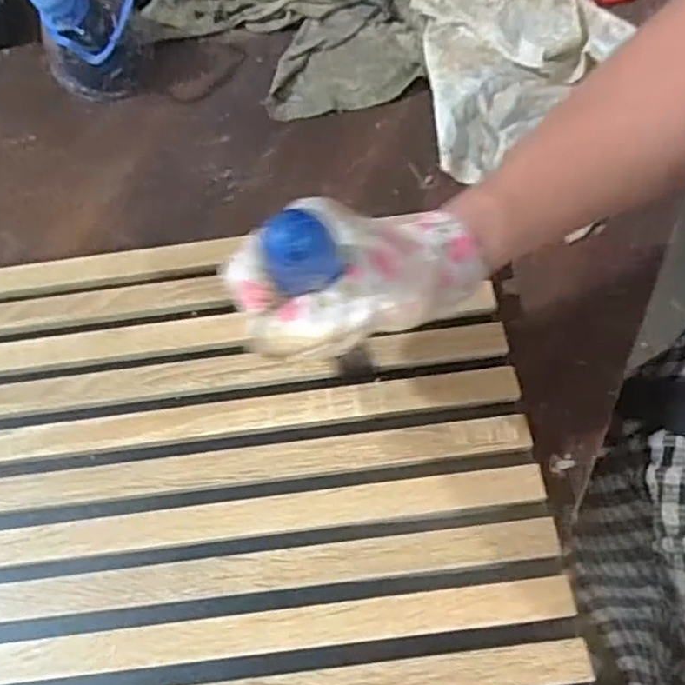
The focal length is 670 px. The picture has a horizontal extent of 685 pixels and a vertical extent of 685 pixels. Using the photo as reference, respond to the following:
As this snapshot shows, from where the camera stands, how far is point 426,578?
1.198 ft

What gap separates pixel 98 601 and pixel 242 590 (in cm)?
7.9

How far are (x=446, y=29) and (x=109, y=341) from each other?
372 mm

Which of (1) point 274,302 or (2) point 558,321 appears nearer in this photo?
(1) point 274,302

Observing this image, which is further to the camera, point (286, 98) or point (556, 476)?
point (286, 98)

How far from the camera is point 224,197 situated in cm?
51.1

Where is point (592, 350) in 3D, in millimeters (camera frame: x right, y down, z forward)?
(161, 6, 441)

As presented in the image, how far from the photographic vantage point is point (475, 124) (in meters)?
0.518

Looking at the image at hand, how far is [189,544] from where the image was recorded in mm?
374

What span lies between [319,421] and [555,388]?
0.495 feet

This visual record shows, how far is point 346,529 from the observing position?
0.378m

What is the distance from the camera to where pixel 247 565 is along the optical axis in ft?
1.193

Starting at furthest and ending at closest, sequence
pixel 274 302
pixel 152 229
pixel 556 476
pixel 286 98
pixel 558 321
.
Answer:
pixel 286 98 → pixel 152 229 → pixel 558 321 → pixel 556 476 → pixel 274 302

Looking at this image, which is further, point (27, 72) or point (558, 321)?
point (27, 72)

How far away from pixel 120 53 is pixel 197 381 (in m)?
0.299

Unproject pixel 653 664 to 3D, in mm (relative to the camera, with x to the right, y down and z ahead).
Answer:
(286, 298, 624)

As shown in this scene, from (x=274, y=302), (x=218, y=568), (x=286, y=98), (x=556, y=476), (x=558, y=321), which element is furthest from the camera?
(x=286, y=98)

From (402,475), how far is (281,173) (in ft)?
0.839

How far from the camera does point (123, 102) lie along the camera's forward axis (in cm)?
55.6

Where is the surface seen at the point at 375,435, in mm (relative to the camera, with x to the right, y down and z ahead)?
(20, 55, 396)

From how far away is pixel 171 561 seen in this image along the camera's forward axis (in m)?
0.370

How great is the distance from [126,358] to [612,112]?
0.308 meters

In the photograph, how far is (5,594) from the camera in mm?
360
